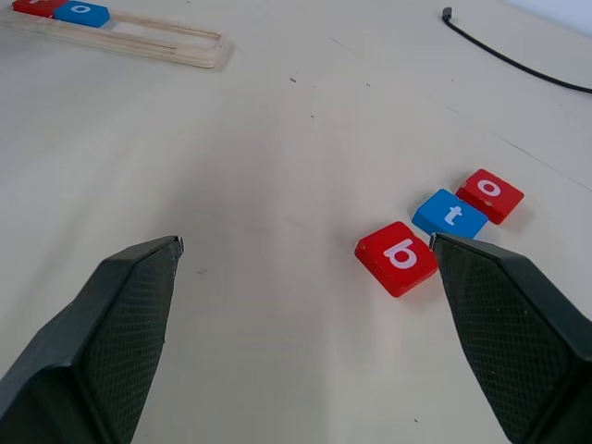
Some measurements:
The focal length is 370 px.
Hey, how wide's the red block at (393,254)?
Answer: Approximately 3.4 cm
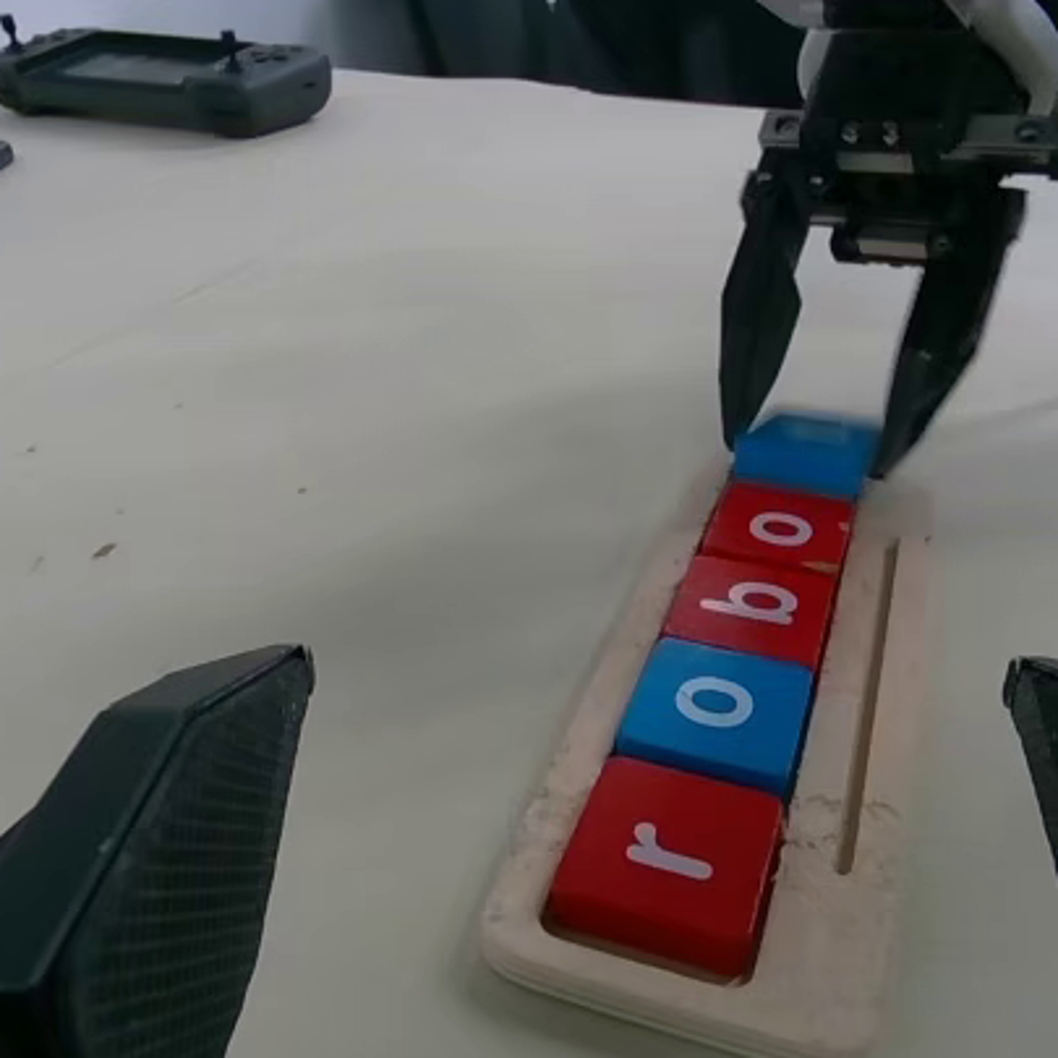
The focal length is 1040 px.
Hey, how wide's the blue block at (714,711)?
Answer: Approximately 3.1 cm
